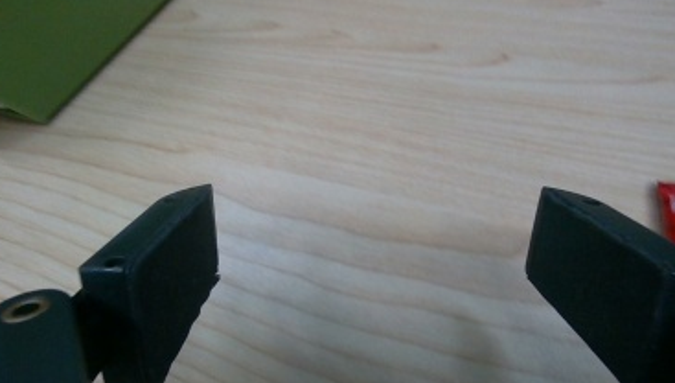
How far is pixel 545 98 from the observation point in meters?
0.173

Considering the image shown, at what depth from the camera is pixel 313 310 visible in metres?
0.120

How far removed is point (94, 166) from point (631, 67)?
0.238 m

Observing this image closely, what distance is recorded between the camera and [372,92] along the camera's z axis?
17.8 centimetres

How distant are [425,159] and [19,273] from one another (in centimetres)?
14.7

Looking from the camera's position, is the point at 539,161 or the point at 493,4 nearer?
the point at 539,161

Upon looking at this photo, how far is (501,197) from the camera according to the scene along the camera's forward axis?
0.468 feet

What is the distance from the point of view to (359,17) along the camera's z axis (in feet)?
0.711

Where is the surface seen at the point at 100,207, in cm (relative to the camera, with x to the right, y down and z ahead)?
(-8.7, 0.6, 14.5)

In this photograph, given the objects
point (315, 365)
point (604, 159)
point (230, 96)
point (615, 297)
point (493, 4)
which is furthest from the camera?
point (493, 4)

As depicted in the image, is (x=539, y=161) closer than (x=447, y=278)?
No

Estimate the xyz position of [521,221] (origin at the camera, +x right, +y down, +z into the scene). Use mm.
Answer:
(62, 10, 136)

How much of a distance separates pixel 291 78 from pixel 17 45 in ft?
0.355

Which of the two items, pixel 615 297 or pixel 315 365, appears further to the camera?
pixel 315 365

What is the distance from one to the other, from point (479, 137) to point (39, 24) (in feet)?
0.598

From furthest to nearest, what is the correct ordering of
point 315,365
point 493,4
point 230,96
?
point 493,4, point 230,96, point 315,365

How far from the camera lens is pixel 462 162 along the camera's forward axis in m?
0.153

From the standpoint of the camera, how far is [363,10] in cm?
22.1

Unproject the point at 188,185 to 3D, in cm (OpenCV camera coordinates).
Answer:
(-5.6, -0.2, 15.0)

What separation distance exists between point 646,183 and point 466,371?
0.099 metres

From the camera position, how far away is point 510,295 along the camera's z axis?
0.398ft

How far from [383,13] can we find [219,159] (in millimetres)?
126

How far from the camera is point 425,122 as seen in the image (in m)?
0.166
